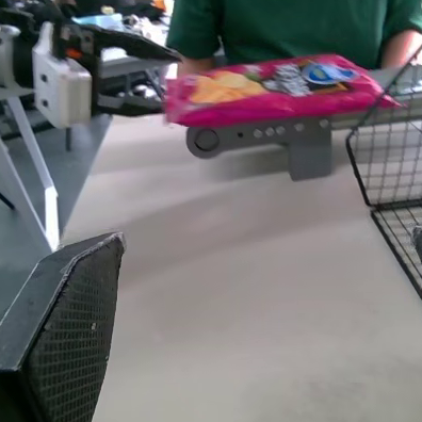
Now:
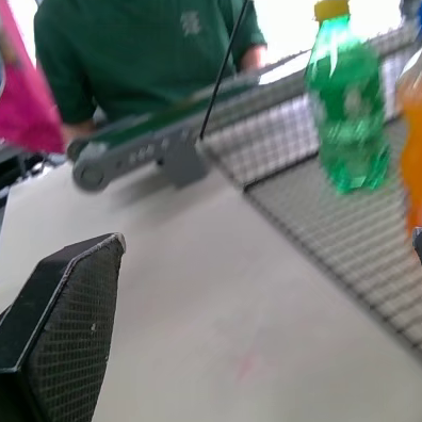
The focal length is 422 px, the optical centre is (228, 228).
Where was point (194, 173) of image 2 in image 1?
[319, 171]
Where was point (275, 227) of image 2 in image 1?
[403, 274]
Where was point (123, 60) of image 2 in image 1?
[265, 6]
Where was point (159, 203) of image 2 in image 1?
[268, 188]
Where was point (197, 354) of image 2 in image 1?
[281, 410]
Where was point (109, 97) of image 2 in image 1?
[236, 40]
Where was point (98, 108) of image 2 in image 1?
[221, 48]
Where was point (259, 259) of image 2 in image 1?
[377, 310]
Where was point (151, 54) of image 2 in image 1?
[297, 8]
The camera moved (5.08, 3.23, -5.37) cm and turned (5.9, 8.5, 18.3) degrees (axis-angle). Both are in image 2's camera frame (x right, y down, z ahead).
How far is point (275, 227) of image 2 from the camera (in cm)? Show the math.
Match in image 1: (403, 274)
Lens distortion: small
Without the rotation = (403, 274) rotated by (-5.9, -8.5, -18.3) degrees = (348, 269)
Disparity in x = 348 − 275 = 73 px
Pixels from centre = 348 − 228 = 120 px
Depth = (focal length × move right − pixels from centre × move ahead) ÷ disparity = (422 × 5.08 − 120 × (-5.37)) ÷ 73 = (2143.76 − (-644.4)) ÷ 73 = 2788.16 ÷ 73 = 38.2 cm
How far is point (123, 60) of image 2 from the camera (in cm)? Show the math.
Match in image 1: (265, 6)
Lens distortion: small
Without the rotation = (265, 6) rotated by (-5.9, -8.5, -18.3) degrees = (141, 66)
Disparity in x = 141 − 123 = 18 px
Pixels from centre = 141 − 228 = -87 px
Depth = (focal length × move right − pixels from centre × move ahead) ÷ disparity = (422 × 5.08 − (-87) × (-5.37)) ÷ 18 = (2143.76 − 467.19) ÷ 18 = 1676.57 ÷ 18 = 93.1 cm
